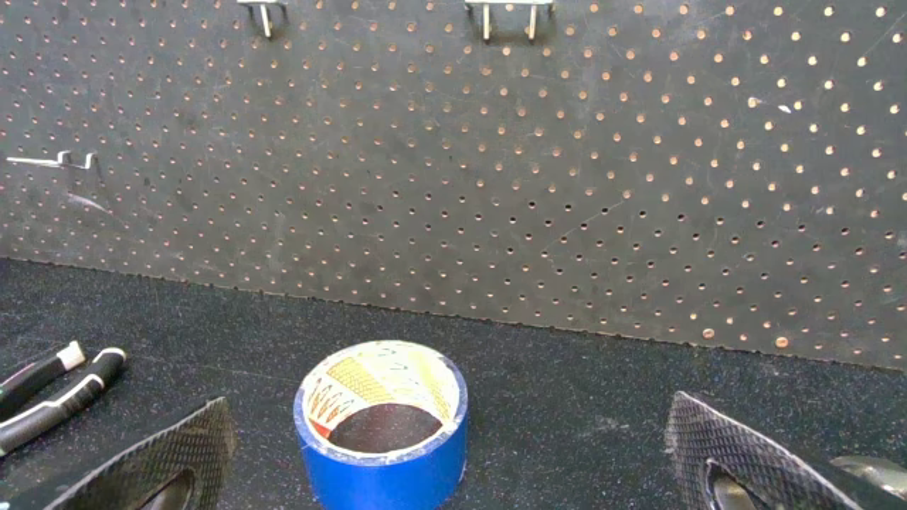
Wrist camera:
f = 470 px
[INFO] measured fingertip distance to the tape roll at pixel [383, 424]: 21 centimeters.
